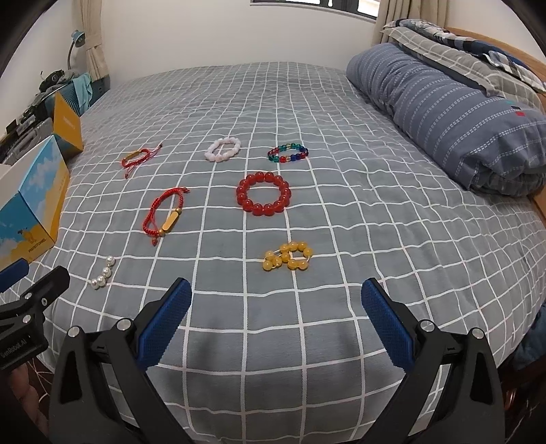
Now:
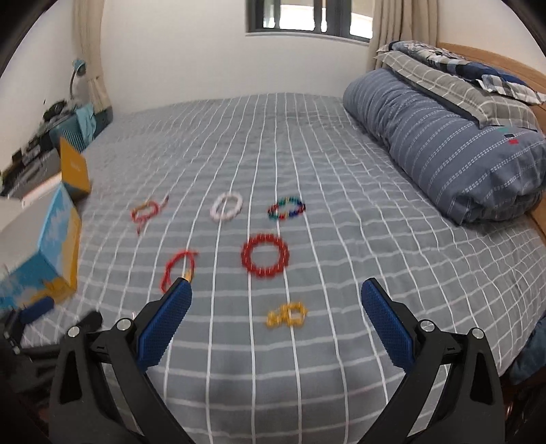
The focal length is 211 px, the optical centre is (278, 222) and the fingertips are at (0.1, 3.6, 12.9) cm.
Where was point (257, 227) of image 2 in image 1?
[256, 168]
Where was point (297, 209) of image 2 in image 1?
[299, 154]
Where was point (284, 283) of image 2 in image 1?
[285, 222]
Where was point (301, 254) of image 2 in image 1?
[304, 193]
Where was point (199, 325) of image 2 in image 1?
[181, 266]
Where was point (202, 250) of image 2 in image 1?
[193, 188]
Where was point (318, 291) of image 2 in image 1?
[324, 231]
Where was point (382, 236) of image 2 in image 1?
[390, 185]
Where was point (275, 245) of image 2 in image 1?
[275, 183]
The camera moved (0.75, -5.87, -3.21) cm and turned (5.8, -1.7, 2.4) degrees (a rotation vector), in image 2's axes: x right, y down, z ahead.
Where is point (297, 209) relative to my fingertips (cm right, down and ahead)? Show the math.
Same point in image 1: (299, 154)
Lens distortion: too large to triangulate
Depth by eye ≈ 38.9 cm
Right of the camera = (x - centre x) × depth / focal length = (297 - 278) × 38.9 / 211 = 3.5 cm
Down from the camera = (y - centre y) × depth / focal length = (209 - 222) × 38.9 / 211 = -2.4 cm
From the fingertips = (right, down, depth) - fingertips = (3.5, -2.4, 38.9) - (0.1, 3.6, 12.9) = (3.4, -6.0, 26.0) cm
If I closed now, would that point be between the fingertips? no
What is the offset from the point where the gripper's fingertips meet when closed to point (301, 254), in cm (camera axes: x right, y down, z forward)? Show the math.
Same point in image 1: (304, 193)
Lens distortion: small
With the camera's turn undone = (304, 193) rotated by (-5.8, 1.7, -2.4) degrees = (309, 213)
Parallax in y = 213 - 254 = -41 px
Pixels from centre = 213 - 222 = -9 px
Depth = (focal length × move down - pixels from centre × move ahead) / parallax = (211 × (-5.87) - (-9) × (-3.21)) / (-41) = (-1238.57 - 28.89) / (-41) = -1267.46 / (-41) = 30.9 cm
Right of the camera = (x - centre x) × depth / focal length = (301 - 278) × 30.9 / 211 = 3.4 cm
Down from the camera = (y - centre y) × depth / focal length = (254 - 222) × 30.9 / 211 = 4.7 cm
From the fingertips = (right, down, depth) - fingertips = (3.4, 4.7, 30.9) - (0.1, 3.6, 12.9) = (3.3, 1.1, 18.0) cm
If I closed now, would that point be between the fingertips? no
